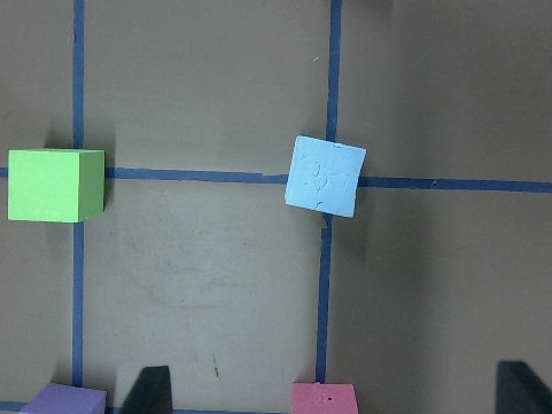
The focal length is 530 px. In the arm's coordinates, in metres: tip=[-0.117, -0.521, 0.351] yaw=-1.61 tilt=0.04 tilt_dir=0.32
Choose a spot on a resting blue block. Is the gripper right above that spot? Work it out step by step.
Resting blue block: at (325, 168)
Going straight down, the gripper lands at: (306, 216)
Error right in the image: about 0.015 m
Error up in the image: about 0.050 m
Image right, in the arm's axes = (cos(yaw), sin(yaw)) = (cos(-1.61), sin(-1.61)) = (-0.039, -0.999)
Image up, in the arm's axes = (-sin(yaw), cos(yaw)) = (0.999, -0.039)
Move = error right * image right + error up * image up = 0.015 * (-0.039, -0.999) + 0.050 * (0.999, -0.039) = (0.049, -0.017) m
New position = tip + move = (-0.117, -0.521) + (0.049, -0.017) = (-0.068, -0.538) m
Length of the move = sqrt(0.049^2 + (-0.017)^2) = 0.052 m
Lined up (within 0.02 m)? 0.052 >= 0.02, so no
